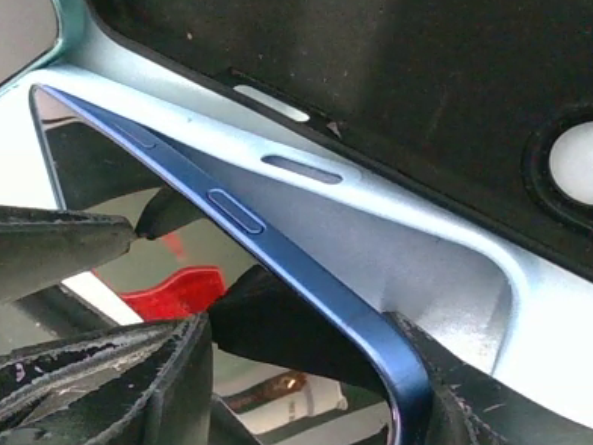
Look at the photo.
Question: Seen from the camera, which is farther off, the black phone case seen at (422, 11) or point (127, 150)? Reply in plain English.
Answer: Point (127, 150) is the farther one.

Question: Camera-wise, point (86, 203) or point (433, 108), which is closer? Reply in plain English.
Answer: Point (433, 108), I think.

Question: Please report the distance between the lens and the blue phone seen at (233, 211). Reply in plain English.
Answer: 12.7 cm or so.

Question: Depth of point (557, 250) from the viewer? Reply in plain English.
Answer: I'd estimate 10.7 cm.

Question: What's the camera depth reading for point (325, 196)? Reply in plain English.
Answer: Around 12.7 cm.

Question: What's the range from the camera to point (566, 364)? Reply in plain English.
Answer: I'd say 12.4 cm.

